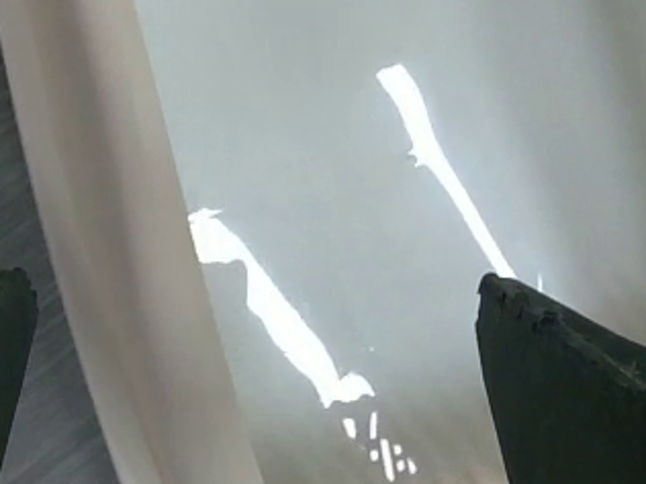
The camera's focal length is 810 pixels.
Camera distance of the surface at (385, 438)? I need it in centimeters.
It's roughly 34.2 cm from the lens.

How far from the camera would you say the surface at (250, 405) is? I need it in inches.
It's roughly 13.0 in from the lens.

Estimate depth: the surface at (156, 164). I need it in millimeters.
It's roughly 183 mm from the lens.

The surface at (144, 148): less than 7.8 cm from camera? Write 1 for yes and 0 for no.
0

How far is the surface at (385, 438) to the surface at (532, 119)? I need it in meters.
~0.153 m

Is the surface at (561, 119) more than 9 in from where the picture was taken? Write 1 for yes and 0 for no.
1

